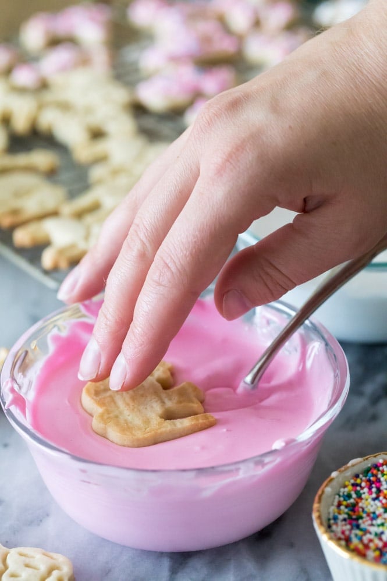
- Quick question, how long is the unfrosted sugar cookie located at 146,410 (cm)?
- 4.6cm
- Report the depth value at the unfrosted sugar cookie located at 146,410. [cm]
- 41.1cm
